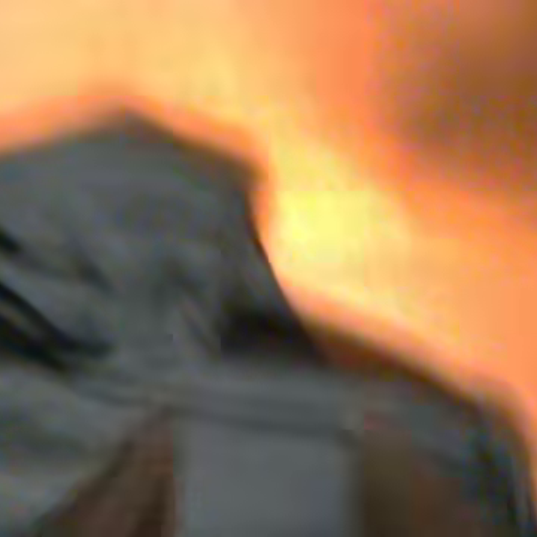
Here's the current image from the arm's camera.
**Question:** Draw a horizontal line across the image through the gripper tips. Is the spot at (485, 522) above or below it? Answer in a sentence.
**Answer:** The spot at (485, 522) appears below the gripper tips in the image.

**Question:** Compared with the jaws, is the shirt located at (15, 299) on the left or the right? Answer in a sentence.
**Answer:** To line up with the shirt located at (15, 299), the gripper must shift left.

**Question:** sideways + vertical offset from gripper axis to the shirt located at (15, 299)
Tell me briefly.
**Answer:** You'd move 13.2 centimetres left and 5.0 centimetres down.

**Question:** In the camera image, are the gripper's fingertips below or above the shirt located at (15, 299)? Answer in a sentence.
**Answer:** The gripper's fingertips appear below the shirt located at (15, 299) in the camera image.

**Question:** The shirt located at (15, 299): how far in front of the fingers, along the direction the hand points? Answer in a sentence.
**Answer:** The axial distance from the jaws to the shirt located at (15, 299) is 15.1 centimetres.

